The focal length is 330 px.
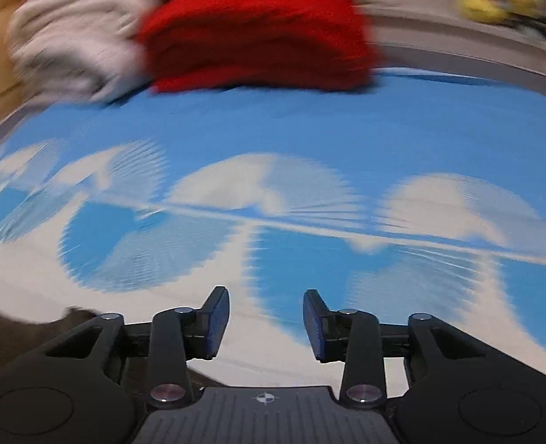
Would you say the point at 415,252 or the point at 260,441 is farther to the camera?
the point at 415,252

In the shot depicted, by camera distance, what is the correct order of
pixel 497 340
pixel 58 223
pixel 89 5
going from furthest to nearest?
pixel 89 5 > pixel 58 223 > pixel 497 340

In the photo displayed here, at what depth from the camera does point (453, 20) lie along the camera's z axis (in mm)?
899

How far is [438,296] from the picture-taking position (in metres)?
0.331

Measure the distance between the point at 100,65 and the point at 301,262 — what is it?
0.765 metres

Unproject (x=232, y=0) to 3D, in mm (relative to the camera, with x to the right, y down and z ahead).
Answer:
(-88, -493, 623)

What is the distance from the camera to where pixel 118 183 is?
1.759 feet

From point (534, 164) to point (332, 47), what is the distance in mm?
485

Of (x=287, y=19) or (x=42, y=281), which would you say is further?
(x=287, y=19)

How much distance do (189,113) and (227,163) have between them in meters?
0.251

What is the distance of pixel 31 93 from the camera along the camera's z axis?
3.045 ft

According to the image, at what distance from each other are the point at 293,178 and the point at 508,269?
337mm

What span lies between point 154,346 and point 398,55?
1.100 metres

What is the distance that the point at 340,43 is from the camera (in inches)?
25.23

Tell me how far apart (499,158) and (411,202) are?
0.247m

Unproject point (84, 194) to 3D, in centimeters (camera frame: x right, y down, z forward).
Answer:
(-33.3, -4.8, 52.2)

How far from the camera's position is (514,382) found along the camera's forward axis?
5.2 centimetres

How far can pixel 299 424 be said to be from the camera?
0.050 metres

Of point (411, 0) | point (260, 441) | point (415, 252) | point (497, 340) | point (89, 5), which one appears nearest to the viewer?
point (260, 441)

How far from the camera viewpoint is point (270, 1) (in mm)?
615

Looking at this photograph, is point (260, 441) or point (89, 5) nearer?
point (260, 441)

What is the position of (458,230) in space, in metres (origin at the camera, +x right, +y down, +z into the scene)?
(0.249, 0.012, 0.397)

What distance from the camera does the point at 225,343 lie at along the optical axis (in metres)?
0.317
